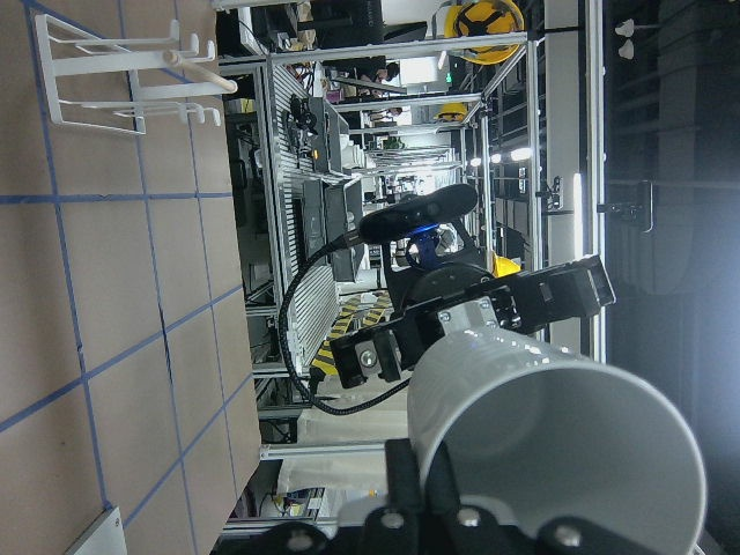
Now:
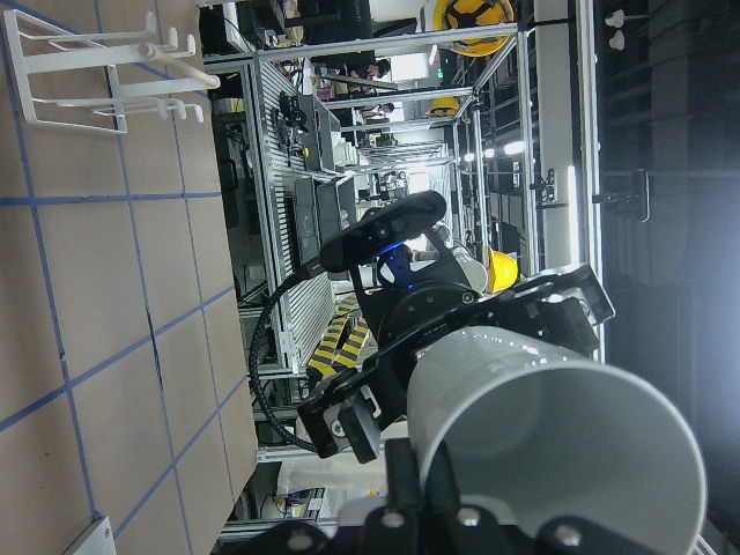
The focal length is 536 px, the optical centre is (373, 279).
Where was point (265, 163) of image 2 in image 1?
[274, 164]
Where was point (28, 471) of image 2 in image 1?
[45, 459]
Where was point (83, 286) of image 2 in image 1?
[101, 281]
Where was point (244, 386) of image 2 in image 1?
[249, 384]
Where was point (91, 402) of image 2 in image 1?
[106, 395]
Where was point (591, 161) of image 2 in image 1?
[597, 169]
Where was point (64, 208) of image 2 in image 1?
[85, 206]
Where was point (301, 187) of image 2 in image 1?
[309, 189]
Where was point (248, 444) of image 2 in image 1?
[251, 441]
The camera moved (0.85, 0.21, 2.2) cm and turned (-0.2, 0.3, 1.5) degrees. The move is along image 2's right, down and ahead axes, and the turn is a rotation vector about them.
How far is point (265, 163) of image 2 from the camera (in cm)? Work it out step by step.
Same point in image 1: (274, 164)
Lens distortion: small
With the camera's turn undone = (274, 164) rotated by (0.2, -0.3, -1.5) degrees = (268, 165)
Parallax in x = 268 - 265 = 3 px, too small to triangulate
Depth: about 188.8 cm
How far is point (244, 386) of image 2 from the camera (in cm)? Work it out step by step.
Same point in image 1: (249, 384)
Lens distortion: small
With the camera's turn undone = (249, 384) rotated by (0.2, -0.3, -1.5) degrees = (249, 385)
Parallax in x = 249 - 244 = 5 px, too small to triangulate
Depth: about 141.1 cm
